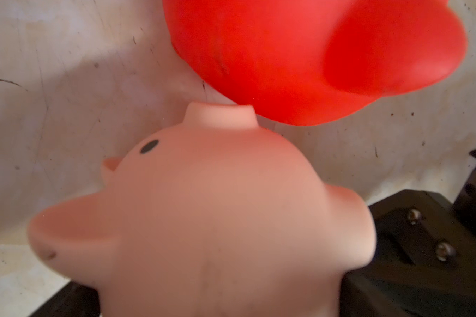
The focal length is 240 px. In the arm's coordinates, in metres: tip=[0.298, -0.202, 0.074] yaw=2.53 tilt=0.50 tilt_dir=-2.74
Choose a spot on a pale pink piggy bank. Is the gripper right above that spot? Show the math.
Pale pink piggy bank: at (216, 244)
Where the gripper would land: (216, 277)
Offset right in the picture ≈ -0.008 m
Offset up in the picture ≈ 0.025 m
Picture right, in the arm's axes = (cos(yaw), sin(yaw)) = (cos(2.53), sin(2.53)) = (-0.819, 0.574)
Picture up, in the arm's axes = (-sin(yaw), cos(yaw)) = (-0.574, -0.819)
Move = offset right × picture right + offset up × picture up = -0.008 × (-0.819, 0.574) + 0.025 × (-0.574, -0.819) = (-0.008, -0.025) m
New position = tip + move = (0.298, -0.202) + (-0.008, -0.025) = (0.290, -0.227) m
Distance to move = √((-0.008)² + (-0.025)²) = 0.026 m
Lined up (within 0.02 m)? 0.026 ≥ 0.02, so no
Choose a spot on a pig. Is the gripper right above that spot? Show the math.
Pig: at (312, 24)
Where the gripper would land: (216, 277)
Offset right in the picture ≈ 0.021 m
Offset up in the picture ≈ 0.083 m
Picture right, in the arm's axes = (cos(yaw), sin(yaw)) = (cos(2.53), sin(2.53)) = (-0.819, 0.574)
Picture up, in the arm's axes = (-sin(yaw), cos(yaw)) = (-0.574, -0.819)
Move = offset right × picture right + offset up × picture up = 0.021 × (-0.819, 0.574) + 0.083 × (-0.574, -0.819) = (-0.065, -0.056) m
New position = tip + move = (0.298, -0.202) + (-0.065, -0.056) = (0.233, -0.258) m
Distance to move = √((-0.065)² + (-0.056)²) = 0.086 m
Lined up (within 0.02 m)? 0.086 ≥ 0.02, so no
